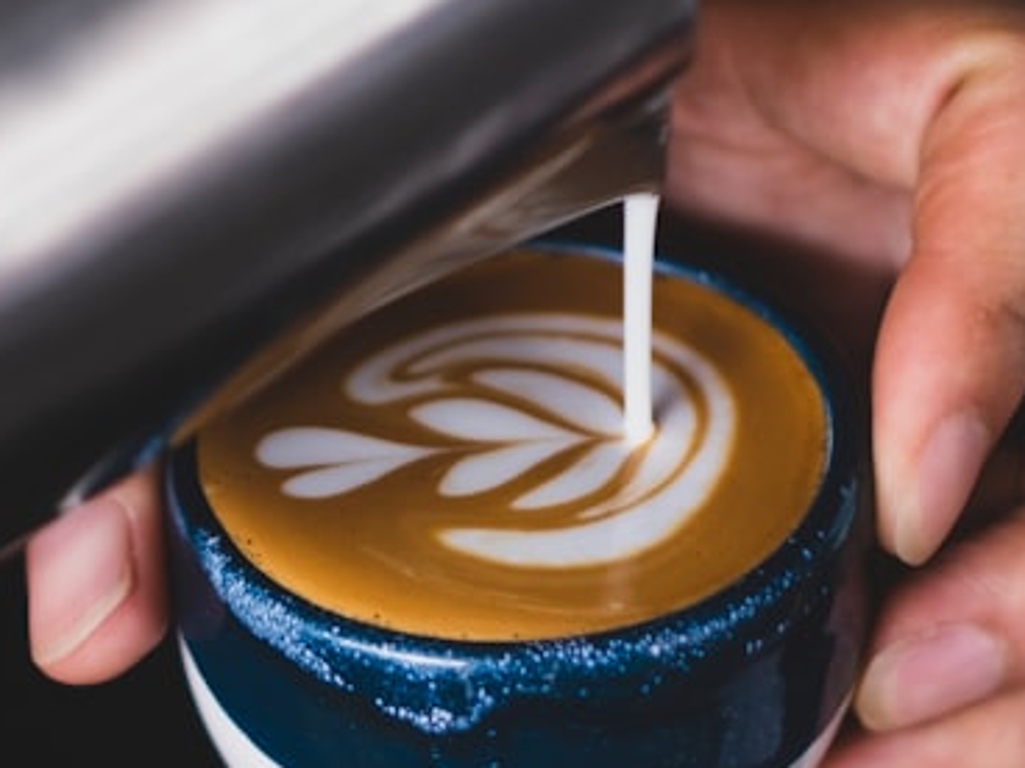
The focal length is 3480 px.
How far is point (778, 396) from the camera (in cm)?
42.9
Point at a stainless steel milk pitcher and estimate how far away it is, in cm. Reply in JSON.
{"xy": [126, 84], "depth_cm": 31.3}
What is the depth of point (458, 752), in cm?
37.5
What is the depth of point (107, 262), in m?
0.318
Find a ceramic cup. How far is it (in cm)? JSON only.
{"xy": [527, 585], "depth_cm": 39.9}
